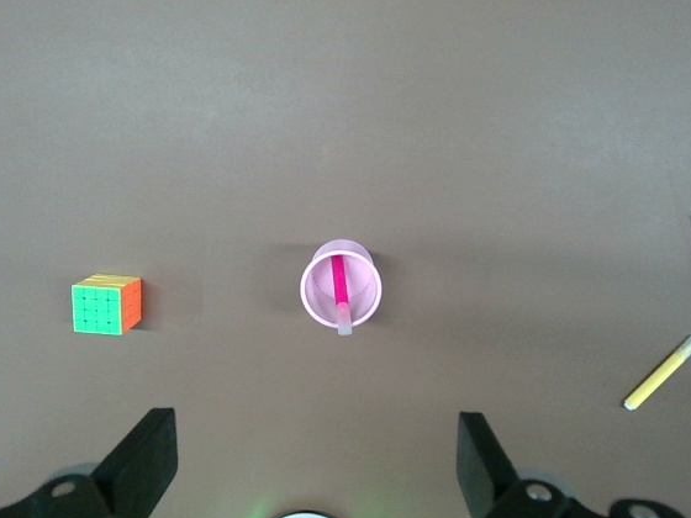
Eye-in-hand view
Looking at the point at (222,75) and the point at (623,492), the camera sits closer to the point at (222,75).
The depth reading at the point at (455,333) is 641 mm.
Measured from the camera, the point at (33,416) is 675 mm away.
